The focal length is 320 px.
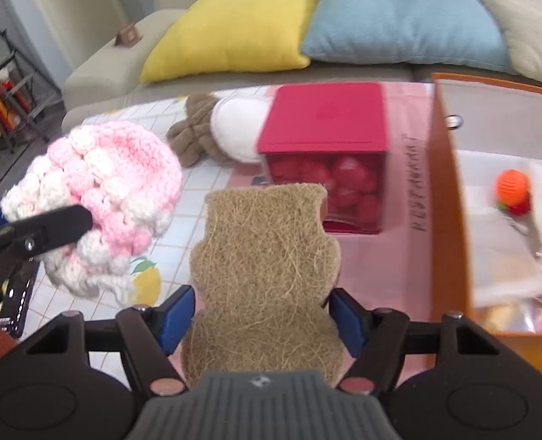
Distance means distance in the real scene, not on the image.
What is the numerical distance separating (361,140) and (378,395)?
0.237 meters

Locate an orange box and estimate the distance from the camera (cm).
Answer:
[447,207], 24.5 cm

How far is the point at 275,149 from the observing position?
0.908 feet

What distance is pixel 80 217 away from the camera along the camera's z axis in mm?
132

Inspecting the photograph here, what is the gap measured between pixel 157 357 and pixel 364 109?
0.924 ft

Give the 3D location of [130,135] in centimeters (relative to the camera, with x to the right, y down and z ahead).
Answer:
(-7.7, -4.6, 16.1)

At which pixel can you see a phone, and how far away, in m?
(18,298), 0.382 m

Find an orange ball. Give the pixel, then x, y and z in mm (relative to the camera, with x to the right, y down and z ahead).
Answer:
[512, 186], at (266, -36, 281)

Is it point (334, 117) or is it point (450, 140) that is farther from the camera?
point (334, 117)

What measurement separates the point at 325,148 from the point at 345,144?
0.017 metres

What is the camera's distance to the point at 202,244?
0.476 feet

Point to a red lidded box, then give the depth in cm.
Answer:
[326, 138], 27.1 cm

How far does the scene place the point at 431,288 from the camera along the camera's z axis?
0.281 metres

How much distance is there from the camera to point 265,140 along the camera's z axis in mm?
286

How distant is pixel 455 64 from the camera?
0.510 metres

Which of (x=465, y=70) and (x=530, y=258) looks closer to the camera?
(x=530, y=258)

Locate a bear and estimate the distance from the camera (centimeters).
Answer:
(264, 272), 13.5 centimeters

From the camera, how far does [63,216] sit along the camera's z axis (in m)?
0.125

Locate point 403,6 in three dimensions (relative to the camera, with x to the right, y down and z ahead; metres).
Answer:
(0.264, -0.419, 0.494)

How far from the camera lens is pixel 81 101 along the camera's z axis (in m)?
0.853

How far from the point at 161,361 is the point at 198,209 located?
0.365 m

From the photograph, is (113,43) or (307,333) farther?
(113,43)
